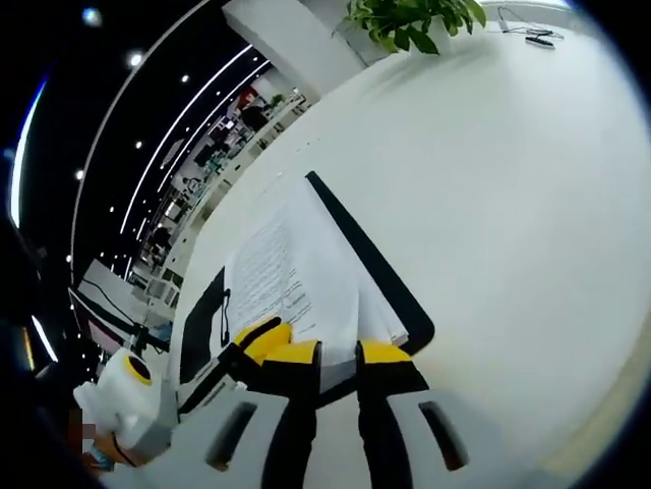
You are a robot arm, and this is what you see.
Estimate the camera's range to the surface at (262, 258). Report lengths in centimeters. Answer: 27.5 centimeters
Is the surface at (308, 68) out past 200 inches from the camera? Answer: no
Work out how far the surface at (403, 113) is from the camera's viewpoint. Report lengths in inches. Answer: 10.7 inches
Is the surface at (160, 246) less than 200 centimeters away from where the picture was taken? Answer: no
